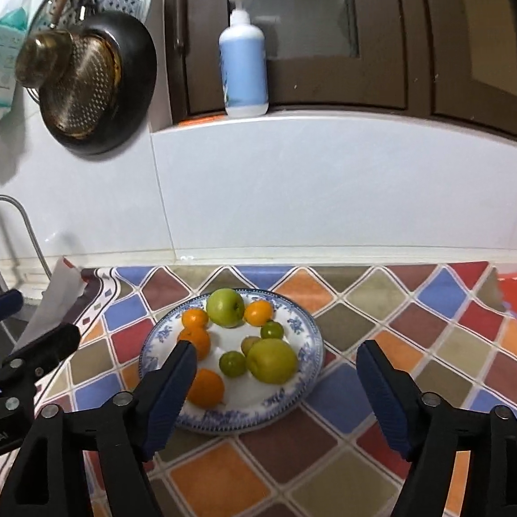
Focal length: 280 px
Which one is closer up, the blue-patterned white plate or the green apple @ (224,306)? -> The blue-patterned white plate.
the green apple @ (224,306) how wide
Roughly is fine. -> 48 millimeters.
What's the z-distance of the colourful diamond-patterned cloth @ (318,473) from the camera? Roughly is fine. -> 190 millimeters.
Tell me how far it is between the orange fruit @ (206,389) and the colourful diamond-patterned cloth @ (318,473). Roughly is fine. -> 131 millimeters.
